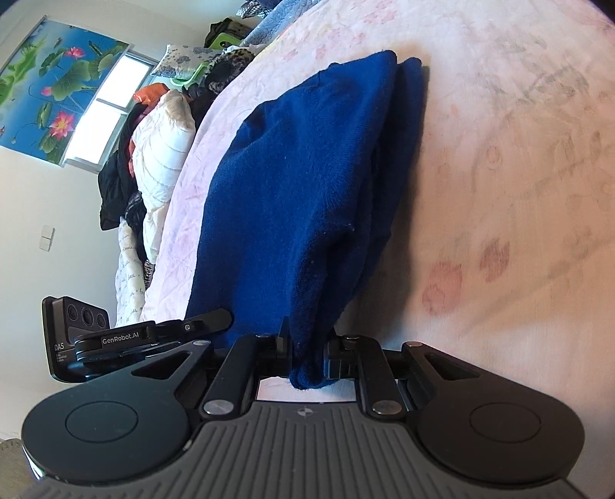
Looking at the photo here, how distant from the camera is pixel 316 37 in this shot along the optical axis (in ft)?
1.007

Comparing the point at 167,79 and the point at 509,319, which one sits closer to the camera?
the point at 509,319

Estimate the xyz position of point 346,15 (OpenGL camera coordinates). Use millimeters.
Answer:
(55, 312, -269)

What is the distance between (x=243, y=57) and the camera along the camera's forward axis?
0.571m

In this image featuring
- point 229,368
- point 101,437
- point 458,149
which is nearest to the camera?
point 101,437

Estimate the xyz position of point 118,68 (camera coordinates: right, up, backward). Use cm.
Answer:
(-151.3, 153.4, -156.8)

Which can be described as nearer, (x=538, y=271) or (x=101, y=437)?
(x=101, y=437)

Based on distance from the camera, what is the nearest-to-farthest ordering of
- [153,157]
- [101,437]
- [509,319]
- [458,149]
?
[101,437] < [509,319] < [458,149] < [153,157]

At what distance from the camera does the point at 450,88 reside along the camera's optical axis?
0.466 feet

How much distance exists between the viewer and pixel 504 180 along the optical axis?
0.362 ft

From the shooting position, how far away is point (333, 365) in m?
0.092

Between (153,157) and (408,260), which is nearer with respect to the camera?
(408,260)

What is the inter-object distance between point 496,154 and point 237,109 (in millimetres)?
440

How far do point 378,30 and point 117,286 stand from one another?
1.364m

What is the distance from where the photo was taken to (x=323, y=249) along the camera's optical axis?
0.400ft

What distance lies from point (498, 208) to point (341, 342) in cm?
9.6

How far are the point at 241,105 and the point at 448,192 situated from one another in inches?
16.34

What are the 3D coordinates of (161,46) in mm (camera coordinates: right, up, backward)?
(-1239, 1830, -1747)

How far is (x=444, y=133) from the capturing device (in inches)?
5.60

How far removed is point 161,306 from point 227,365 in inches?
18.84

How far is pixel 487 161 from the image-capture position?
119 mm

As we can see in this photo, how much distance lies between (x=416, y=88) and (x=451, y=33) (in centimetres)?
6.6

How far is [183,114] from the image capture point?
63.5 cm
